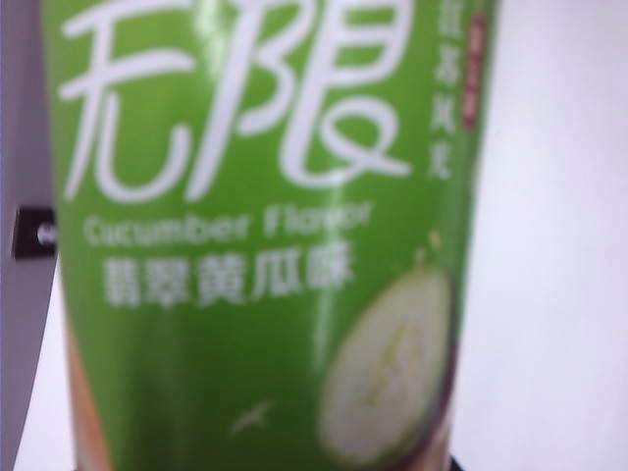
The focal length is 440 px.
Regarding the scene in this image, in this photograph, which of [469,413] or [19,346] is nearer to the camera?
[469,413]

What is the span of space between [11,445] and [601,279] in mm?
961

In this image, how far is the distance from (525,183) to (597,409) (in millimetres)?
145

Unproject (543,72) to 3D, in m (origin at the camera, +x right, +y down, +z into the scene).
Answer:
(0.137, -0.102, 0.278)

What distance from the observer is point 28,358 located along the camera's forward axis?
0.795 m

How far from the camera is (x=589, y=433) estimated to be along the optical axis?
0.274m

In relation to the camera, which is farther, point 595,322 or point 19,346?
point 19,346

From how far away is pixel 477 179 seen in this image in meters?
0.288

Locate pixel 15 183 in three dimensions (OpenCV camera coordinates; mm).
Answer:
(-484, -85, 705)

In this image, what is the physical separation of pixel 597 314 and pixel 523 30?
181 millimetres

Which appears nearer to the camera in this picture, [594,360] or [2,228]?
[594,360]

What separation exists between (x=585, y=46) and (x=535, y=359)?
0.640 ft

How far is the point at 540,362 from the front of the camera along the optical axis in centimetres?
28.0

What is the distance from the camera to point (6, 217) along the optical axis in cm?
70.2

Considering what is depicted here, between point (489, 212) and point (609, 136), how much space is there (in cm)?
8.2

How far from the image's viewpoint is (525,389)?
0.927ft

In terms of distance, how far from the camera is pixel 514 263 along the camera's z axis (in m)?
0.283

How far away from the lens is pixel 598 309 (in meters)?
0.272

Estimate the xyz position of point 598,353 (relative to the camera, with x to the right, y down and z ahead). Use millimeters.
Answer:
(168, 71, 272)

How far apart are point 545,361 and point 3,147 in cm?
76.6

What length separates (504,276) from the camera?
0.285 metres
